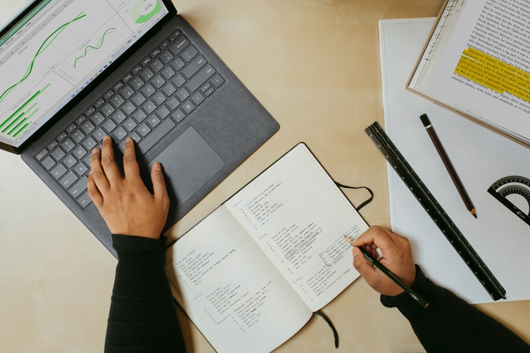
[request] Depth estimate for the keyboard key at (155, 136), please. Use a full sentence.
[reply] Along the camera's viewing axis, the keyboard key at (155, 136) is 642 millimetres out.
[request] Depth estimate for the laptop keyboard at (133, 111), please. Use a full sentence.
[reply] The camera sees the laptop keyboard at (133, 111) at a depth of 637 millimetres.
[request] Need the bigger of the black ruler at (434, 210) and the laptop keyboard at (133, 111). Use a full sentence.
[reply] Physically, out of the laptop keyboard at (133, 111) and the black ruler at (434, 210), the larger is the black ruler.
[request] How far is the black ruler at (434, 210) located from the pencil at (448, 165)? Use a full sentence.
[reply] The direct distance between the black ruler at (434, 210) and the pencil at (448, 165) works out to 69 millimetres.
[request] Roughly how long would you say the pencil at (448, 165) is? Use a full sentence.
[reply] The longest side of the pencil at (448, 165) is approximately 169 millimetres.
